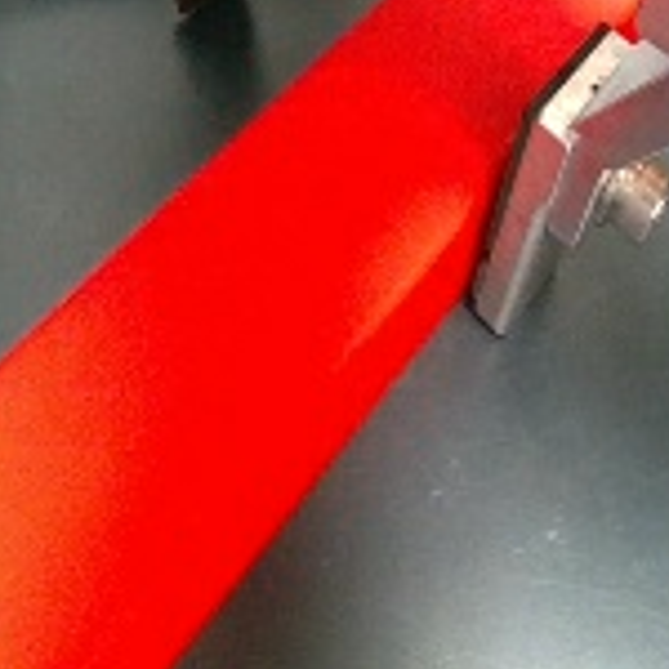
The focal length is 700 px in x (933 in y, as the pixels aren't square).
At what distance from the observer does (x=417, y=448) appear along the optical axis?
123 millimetres

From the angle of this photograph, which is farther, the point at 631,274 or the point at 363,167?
the point at 631,274

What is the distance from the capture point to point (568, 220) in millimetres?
121

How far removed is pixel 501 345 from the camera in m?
0.131

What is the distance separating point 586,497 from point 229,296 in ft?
0.210

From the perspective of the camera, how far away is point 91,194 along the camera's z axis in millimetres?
143

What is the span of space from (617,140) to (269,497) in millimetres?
67

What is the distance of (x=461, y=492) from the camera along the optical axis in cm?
12.0

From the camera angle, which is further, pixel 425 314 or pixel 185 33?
pixel 185 33

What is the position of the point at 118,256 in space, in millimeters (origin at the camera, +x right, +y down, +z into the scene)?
(-34, -9, 109)

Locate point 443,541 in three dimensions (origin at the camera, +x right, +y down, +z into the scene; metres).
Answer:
(0.017, 0.025, 0.116)

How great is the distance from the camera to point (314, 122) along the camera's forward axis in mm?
121

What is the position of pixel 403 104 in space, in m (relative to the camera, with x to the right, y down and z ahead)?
(0.012, -0.031, 0.123)

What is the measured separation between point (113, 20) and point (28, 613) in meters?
0.115

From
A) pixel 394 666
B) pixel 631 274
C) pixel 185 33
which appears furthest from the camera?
pixel 185 33

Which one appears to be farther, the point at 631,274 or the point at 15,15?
the point at 15,15

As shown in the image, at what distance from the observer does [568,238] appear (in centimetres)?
12.3

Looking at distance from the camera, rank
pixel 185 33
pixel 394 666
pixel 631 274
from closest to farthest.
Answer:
pixel 394 666
pixel 631 274
pixel 185 33

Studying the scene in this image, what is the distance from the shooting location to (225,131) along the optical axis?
151 mm

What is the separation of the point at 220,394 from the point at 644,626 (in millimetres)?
70

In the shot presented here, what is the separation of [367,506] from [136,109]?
8.5 cm

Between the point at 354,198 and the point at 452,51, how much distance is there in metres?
0.033

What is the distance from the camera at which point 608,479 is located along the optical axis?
0.398 feet
